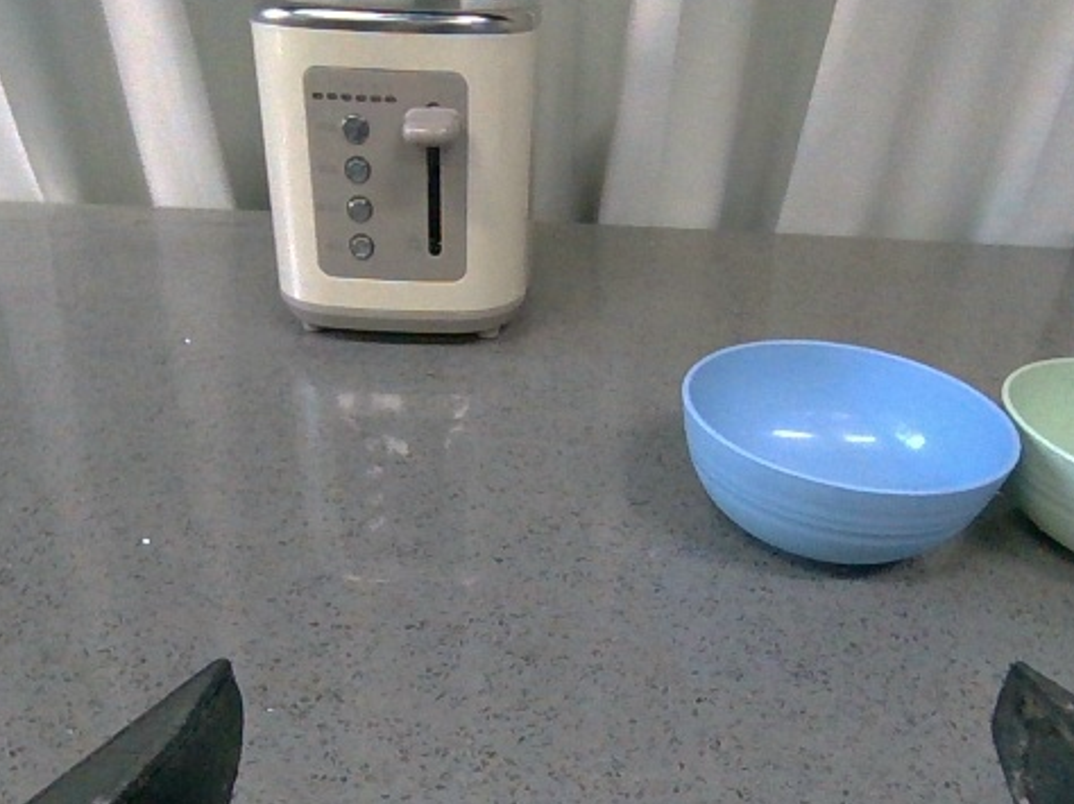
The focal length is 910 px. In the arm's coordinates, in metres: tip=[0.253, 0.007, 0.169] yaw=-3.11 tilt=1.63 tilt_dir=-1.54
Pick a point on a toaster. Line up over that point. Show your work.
Toaster: pixel (397, 82)
Where the gripper would land: below the image
Gap right in the image ~ -0.075 m
Gap up in the image ~ 0.432 m
Image right, in the arm's axes = (cos(yaw), sin(yaw)) = (cos(-3.11), sin(-3.11)) = (-1.000, -0.032)
Image up, in the arm's axes = (-sin(yaw), cos(yaw)) = (0.032, -1.000)
Move = gap right * image right + gap up * image up = -0.075 * (-1.000, -0.032) + 0.432 * (0.032, -1.000) = (0.089, -0.430) m
Goal = tip + move = (0.253, 0.007) + (0.089, -0.430) = (0.342, -0.423) m
Distance to move = sqrt(0.089**2 + (-0.430)**2) = 0.439 m
Lined up to begin with (within 0.02 m)? 0.439 >= 0.02, so no
